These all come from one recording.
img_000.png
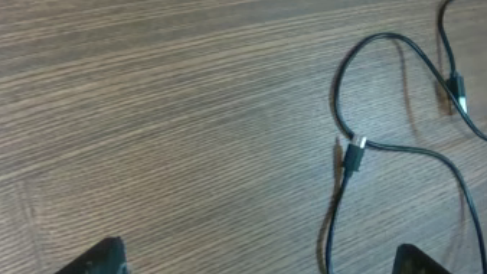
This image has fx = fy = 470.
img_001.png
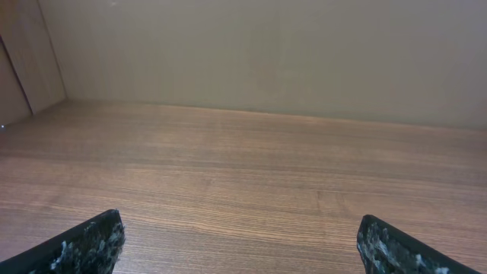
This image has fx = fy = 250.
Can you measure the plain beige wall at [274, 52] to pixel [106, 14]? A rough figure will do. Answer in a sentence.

It's about 0.40 m.

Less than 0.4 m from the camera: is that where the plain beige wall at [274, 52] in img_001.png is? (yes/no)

no

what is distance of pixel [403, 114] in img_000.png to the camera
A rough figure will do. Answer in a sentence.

It's 0.33 m away.

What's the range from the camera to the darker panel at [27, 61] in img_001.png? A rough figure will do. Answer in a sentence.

The darker panel at [27, 61] in img_001.png sits about 0.55 m away.

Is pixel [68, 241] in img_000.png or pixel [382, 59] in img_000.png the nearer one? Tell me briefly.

Should be pixel [68, 241] in img_000.png.

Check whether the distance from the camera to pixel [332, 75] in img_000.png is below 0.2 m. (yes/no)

no

